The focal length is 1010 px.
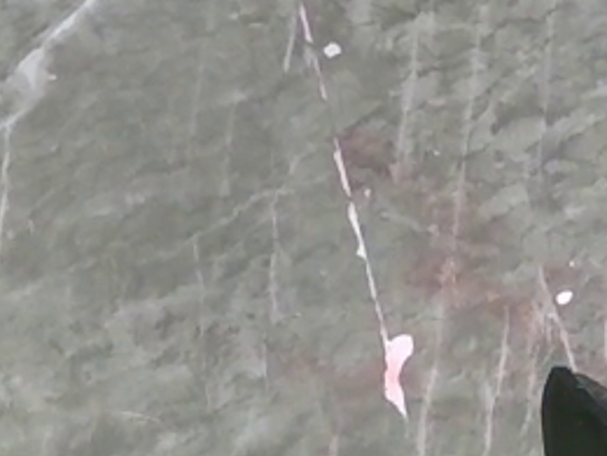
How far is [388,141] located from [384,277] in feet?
0.187

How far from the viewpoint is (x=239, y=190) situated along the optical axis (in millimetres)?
395

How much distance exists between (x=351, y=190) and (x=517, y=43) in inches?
4.21

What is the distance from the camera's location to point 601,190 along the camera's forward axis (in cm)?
44.5

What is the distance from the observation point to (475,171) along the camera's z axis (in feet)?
1.405

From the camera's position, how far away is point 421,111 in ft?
1.400

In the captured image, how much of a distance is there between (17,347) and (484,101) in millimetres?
219

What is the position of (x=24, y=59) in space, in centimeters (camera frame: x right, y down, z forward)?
(-10.5, -6.3, 38.1)

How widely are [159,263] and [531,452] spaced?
0.554 feet

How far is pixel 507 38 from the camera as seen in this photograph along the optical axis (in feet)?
1.467

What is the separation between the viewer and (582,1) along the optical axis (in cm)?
46.4

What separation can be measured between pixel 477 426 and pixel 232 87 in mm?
167

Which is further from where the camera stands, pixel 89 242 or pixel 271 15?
pixel 271 15

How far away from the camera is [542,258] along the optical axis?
429mm

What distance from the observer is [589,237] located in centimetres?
43.9

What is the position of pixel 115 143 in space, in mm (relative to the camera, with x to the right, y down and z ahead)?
(-71, -32, 385)

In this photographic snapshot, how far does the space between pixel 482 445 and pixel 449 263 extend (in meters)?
0.075

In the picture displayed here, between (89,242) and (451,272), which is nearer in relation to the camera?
(89,242)

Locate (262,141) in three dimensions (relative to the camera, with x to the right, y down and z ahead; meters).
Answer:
(-0.016, -0.034, 0.403)

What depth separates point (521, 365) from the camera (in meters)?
0.416
